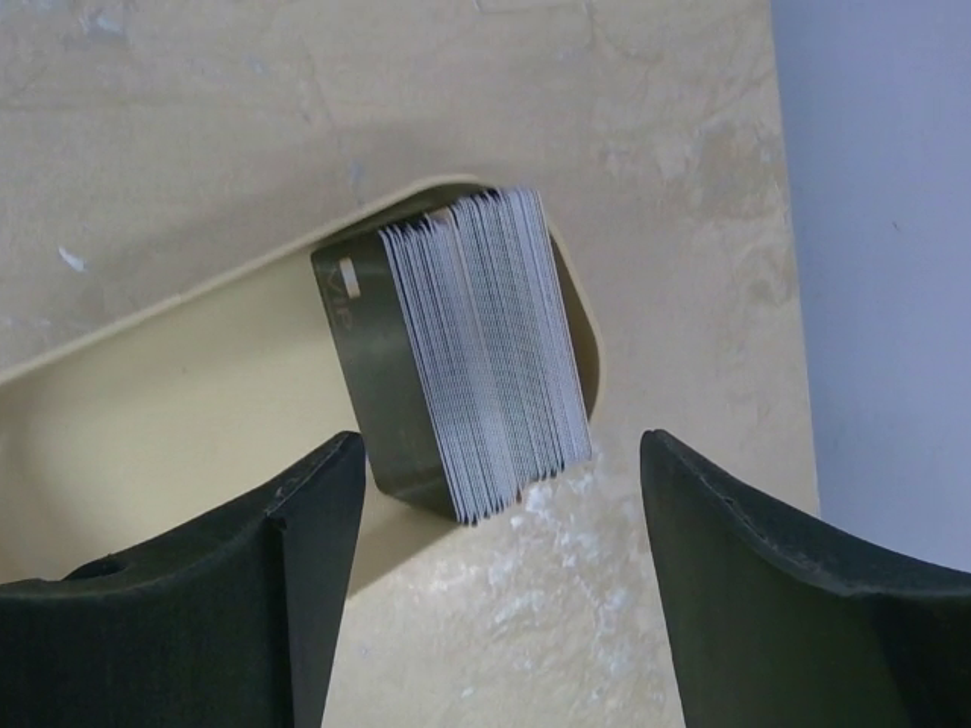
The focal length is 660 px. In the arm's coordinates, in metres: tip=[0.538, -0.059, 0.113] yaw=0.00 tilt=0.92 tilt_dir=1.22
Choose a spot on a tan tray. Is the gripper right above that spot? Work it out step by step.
Tan tray: at (126, 440)
Going straight down, the gripper lands at: (444, 422)
Error right in the image ~ -0.085 m
Error up in the image ~ -0.008 m
Image right, in the arm's axes = (cos(yaw), sin(yaw)) = (cos(0.00), sin(0.00)) = (1.000, 0.000)
Image up, in the arm's axes = (-sin(yaw), cos(yaw)) = (0.000, 1.000)
Move = error right * image right + error up * image up = -0.085 * (1.000, 0.000) + (-0.008) * (0.000, 1.000) = (-0.085, -0.008) m
New position = tip + move = (0.538, -0.059) + (-0.085, -0.008) = (0.453, -0.067) m
Distance to move = sqrt((-0.085)**2 + (-0.008)**2) = 0.085 m
Lined up (within 0.02 m)? 0.085 >= 0.02, so no
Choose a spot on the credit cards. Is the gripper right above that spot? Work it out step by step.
Credit cards: at (475, 357)
Going straight down, the gripper lands at: (444, 422)
Error right in the image ~ 0.009 m
Error up in the image ~ 0.018 m
Image right, in the arm's axes = (cos(yaw), sin(yaw)) = (cos(0.00), sin(0.00)) = (1.000, 0.000)
Image up, in the arm's axes = (-sin(yaw), cos(yaw)) = (0.000, 1.000)
Move = error right * image right + error up * image up = 0.009 * (1.000, 0.000) + 0.018 * (0.000, 1.000) = (0.009, 0.018) m
New position = tip + move = (0.538, -0.059) + (0.009, 0.018) = (0.547, -0.041) m
Distance to move = sqrt(0.009**2 + 0.018**2) = 0.02012 m
Lined up (within 0.02 m)? 0.02012 >= 0.02, so no
